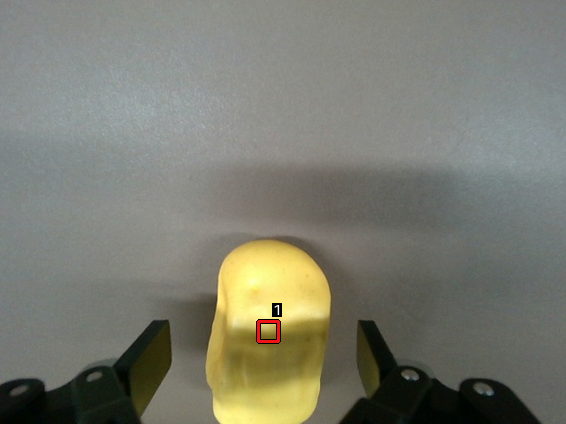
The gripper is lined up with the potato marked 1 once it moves 0.3 centimetres right and 1.7 centimetres up.
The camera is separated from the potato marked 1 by 14.0 centimetres.
